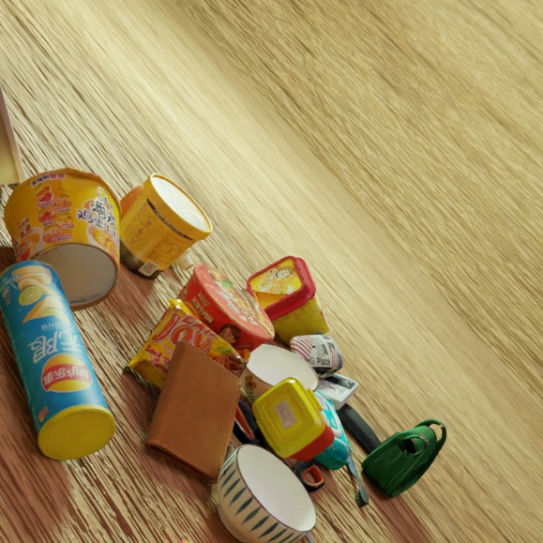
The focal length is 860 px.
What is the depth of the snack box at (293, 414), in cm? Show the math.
Endpoints: (274, 385), (310, 459)
Physical size: about 10.5 cm
Size in the image = sqrt((310 - 274)^2 + (459 - 385)^2) = 82 px
Depth = focal length * physical size / size in the image = 860 * 10.5 / 82 = 110.1 cm
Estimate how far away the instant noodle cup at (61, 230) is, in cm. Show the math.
Endpoints: (72, 168), (73, 309)
Physical size: about 16.0 cm
Size in the image = sqrt((73 - 72)^2 + (309 - 168)^2) = 141 px
Depth = focal length * physical size / size in the image = 860 * 16.0 / 141 = 97.6 cm
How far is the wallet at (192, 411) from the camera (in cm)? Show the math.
Endpoints: (215, 361), (181, 464)
Physical size: about 12.2 cm
Size in the image = sqrt((215 - 181)^2 + (464 - 361)^2) = 108 px
Depth = focal length * physical size / size in the image = 860 * 12.2 / 108 = 97.1 cm
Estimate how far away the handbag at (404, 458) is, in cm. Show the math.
Endpoints: (374, 485), (441, 422)
Physical size: about 14.1 cm
Size in the image = sqrt((441 - 374)^2 + (485 - 422)^2) = 92 px
Depth = focal length * physical size / size in the image = 860 * 14.1 / 92 = 131.8 cm
